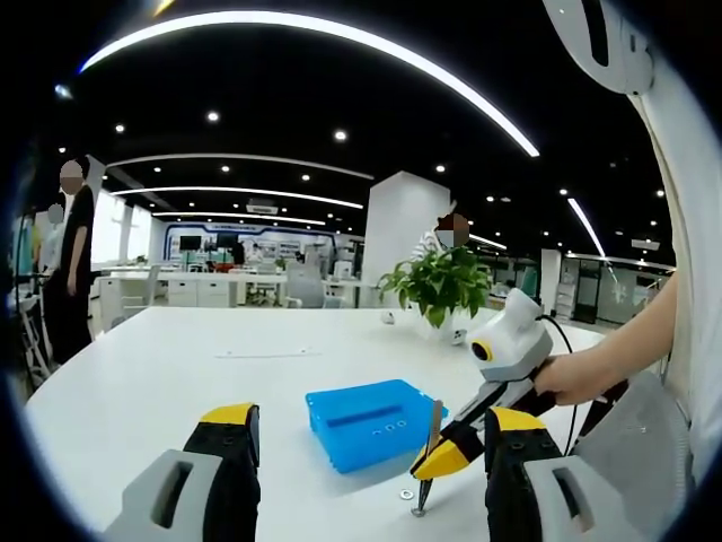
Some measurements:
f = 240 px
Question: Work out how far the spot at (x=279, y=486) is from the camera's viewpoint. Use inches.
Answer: It's 7.0 in away.

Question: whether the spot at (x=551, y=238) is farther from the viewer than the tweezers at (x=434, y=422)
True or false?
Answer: True.

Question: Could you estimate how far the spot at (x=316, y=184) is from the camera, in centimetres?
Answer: It's roughly 430.4 cm from the lens.

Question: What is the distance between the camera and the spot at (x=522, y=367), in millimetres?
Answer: Its depth is about 172 mm.

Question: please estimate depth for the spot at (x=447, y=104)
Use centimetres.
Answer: Its depth is about 176.6 cm.

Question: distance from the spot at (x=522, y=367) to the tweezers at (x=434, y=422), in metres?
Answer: About 0.091 m, straight-line.

